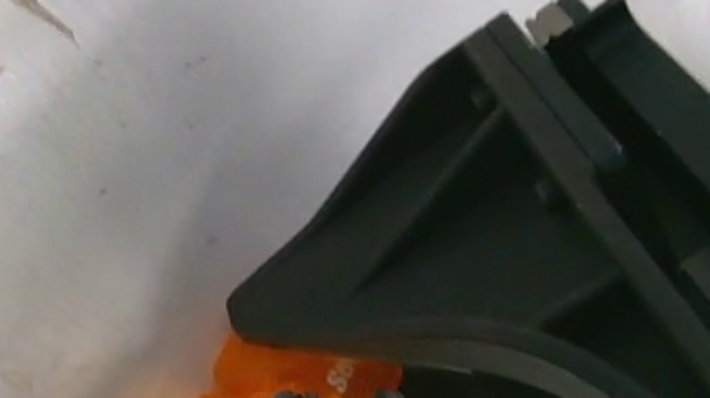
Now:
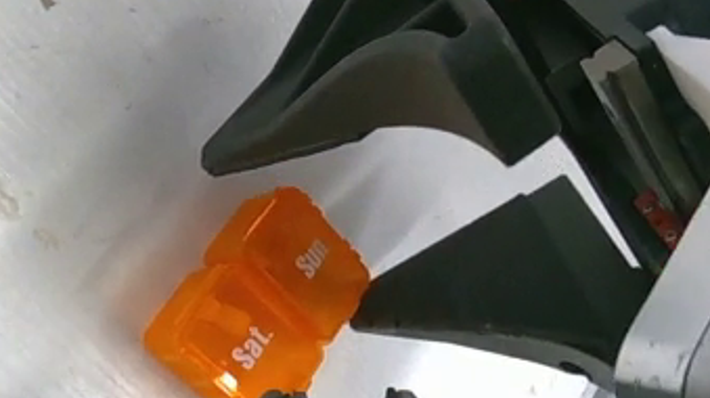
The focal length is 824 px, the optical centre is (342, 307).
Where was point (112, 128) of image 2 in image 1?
[85, 223]
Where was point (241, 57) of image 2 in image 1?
[230, 103]
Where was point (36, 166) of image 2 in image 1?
out of view
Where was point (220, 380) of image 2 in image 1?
out of view
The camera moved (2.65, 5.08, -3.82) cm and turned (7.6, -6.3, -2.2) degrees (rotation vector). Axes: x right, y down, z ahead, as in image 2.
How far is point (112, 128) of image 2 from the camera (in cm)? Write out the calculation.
Same point in image 1: (85, 223)
Lens distortion: small
Without the rotation = (85, 223) rotated by (-7.6, 6.3, 2.2) degrees = (184, 326)
Disparity in y = 326 - 128 = 198 px
Pixels from centre = 326 - 307 = 19 px
Depth = (focal length · move down - pixels from centre · move ahead) / disparity = (824 · 5.08 - 19 · (-3.82)) / 198 = (4185.92 - (-72.58)) / 198 = 4258.5 / 198 = 21.5 cm
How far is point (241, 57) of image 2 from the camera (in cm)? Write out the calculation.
Same point in image 1: (230, 103)
Lens distortion: small
Without the rotation = (230, 103) rotated by (-7.6, 6.3, 2.2) degrees = (329, 215)
Disparity in y = 215 - 57 = 158 px
Pixels from centre = 215 - 307 = -92 px
Depth = (focal length · move down - pixels from centre · move ahead) / disparity = (824 · 5.08 - (-92) · (-3.82)) / 158 = (4185.92 - 351.44) / 158 = 3834.48 / 158 = 24.3 cm
